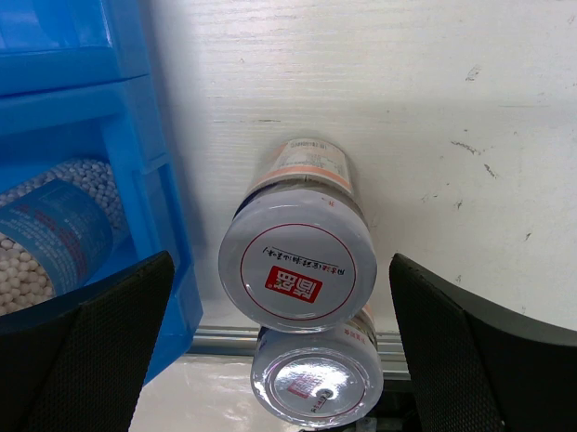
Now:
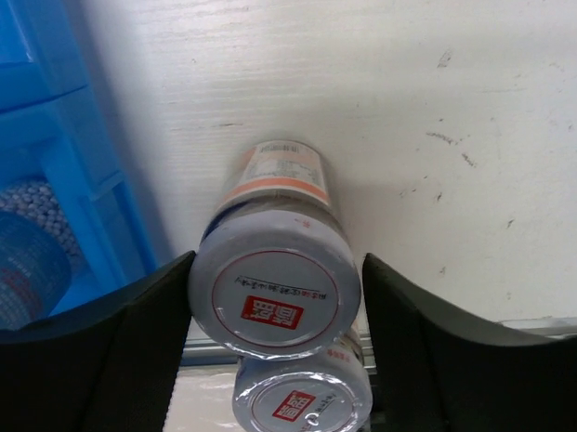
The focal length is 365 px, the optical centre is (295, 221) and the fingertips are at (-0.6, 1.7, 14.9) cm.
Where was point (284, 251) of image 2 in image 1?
[309, 224]
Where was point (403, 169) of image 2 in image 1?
[426, 175]
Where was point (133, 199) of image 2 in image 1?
[174, 181]
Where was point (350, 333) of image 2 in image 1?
[367, 321]
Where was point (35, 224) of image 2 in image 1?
[88, 195]
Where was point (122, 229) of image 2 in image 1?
[162, 206]
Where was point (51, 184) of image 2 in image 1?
[106, 159]
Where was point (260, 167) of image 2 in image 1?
[291, 157]
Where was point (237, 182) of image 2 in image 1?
[269, 169]
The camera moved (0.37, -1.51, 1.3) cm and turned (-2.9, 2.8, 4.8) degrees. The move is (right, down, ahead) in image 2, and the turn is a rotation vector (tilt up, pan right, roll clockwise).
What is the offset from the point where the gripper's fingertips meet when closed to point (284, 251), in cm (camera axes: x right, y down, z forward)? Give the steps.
In image 1: (309, 224)
Lens distortion: small
Corrected for the turn = (309, 224) rotated by (2.9, -2.8, -4.8) degrees = (291, 205)
Shift in y = 205 - 251 = -46 px
Pixels from centre = 205 - 221 = -16 px
Depth = (focal length * move down - pixels from centre * move ahead) / shift = (365 * (-1.51) - (-16) * 1.3) / (-46) = (-551.15 - (-20.8)) / (-46) = -530.35 / (-46) = 11.5 cm
Right of the camera = (x - centre x) * depth / focal length = (284 - 295) * 11.5 / 365 = -0.3 cm
Down from the camera = (y - centre y) * depth / focal length = (251 - 221) * 11.5 / 365 = 0.9 cm
Offset = (right, down, depth) - fingertips = (-0.3, 0.9, 11.5) - (-0.6, 1.7, 14.9) = (0.3, -0.8, -3.4) cm
Between the fingers? no
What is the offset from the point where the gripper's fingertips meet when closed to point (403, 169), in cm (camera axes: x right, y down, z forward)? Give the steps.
In image 1: (426, 175)
Lens distortion: small
Corrected for the turn = (426, 175) rotated by (2.9, -2.8, -4.8) degrees = (402, 147)
Shift in y = 147 - 169 = -22 px
Pixels from centre = 147 - 221 = -74 px
Depth = (focal length * move down - pixels from centre * move ahead) / shift = (365 * (-1.51) - (-74) * 1.3) / (-22) = (-551.15 - (-96.2)) / (-22) = -454.95 / (-22) = 20.7 cm
Right of the camera = (x - centre x) * depth / focal length = (403 - 295) * 20.7 / 365 = 6.1 cm
Down from the camera = (y - centre y) * depth / focal length = (169 - 221) * 20.7 / 365 = -2.9 cm
Offset = (right, down, depth) - fingertips = (6.1, -2.9, 20.7) - (-0.6, 1.7, 14.9) = (6.7, -4.6, 5.8) cm
Between the fingers? no
